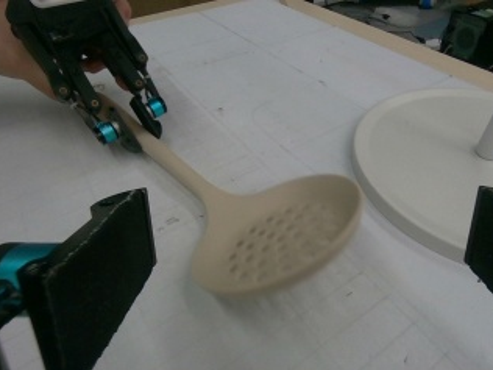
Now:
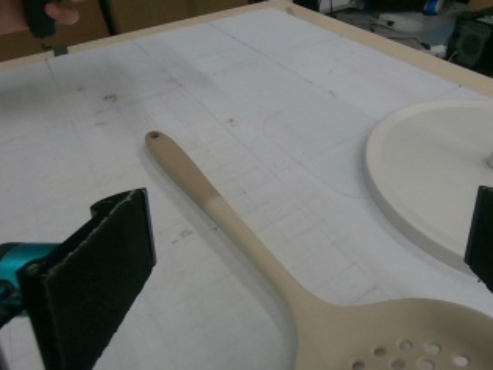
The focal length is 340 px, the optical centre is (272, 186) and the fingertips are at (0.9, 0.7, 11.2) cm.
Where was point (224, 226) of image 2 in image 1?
[211, 215]
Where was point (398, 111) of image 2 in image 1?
[388, 100]
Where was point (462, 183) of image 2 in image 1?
[449, 171]
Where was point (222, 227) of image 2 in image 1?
[208, 215]
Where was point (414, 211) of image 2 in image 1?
[401, 198]
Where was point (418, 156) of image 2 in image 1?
[407, 144]
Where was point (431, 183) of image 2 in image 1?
[418, 171]
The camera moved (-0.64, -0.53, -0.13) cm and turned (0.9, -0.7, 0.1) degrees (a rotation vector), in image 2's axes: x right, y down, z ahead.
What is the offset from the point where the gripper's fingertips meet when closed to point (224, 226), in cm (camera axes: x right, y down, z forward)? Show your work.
In image 1: (211, 215)
Lens distortion: small
With the camera's turn undone = (211, 215) rotated by (-0.9, 0.7, -0.1) degrees = (215, 220)
Shift in x = 215 - 224 = -9 px, too small to triangulate
Estimated depth ~ 23.3 cm
Right of the camera = (x - centre x) * depth / focal length = (224 - 272) * 23.3 / 340 = -3.3 cm
Down from the camera = (y - centre y) * depth / focal length = (226 - 186) * 23.3 / 340 = 2.7 cm
Offset = (right, down, depth) - fingertips = (-3.3, 2.7, 23.3) - (0.9, 0.7, 11.2) = (-4.2, 2.0, 12.1) cm
Would closing now pinch that exact spot? no
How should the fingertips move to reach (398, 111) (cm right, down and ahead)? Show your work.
In image 1: (388, 100)
Lens distortion: small
With the camera's turn undone = (388, 100) rotated by (-0.9, 0.7, -0.1) degrees = (392, 105)
Shift in x = 392 - 398 = -6 px, too small to triangulate
Estimated depth ~ 32.4 cm
Right of the camera = (x - centre x) * depth / focal length = (398 - 272) * 32.4 / 340 = 12.0 cm
Down from the camera = (y - centre y) * depth / focal length = (111 - 186) * 32.4 / 340 = -7.1 cm
Offset = (right, down, depth) - fingertips = (12.0, -7.1, 32.4) - (0.9, 0.7, 11.2) = (11.1, -7.8, 21.2) cm
Would closing now pinch that exact spot? no
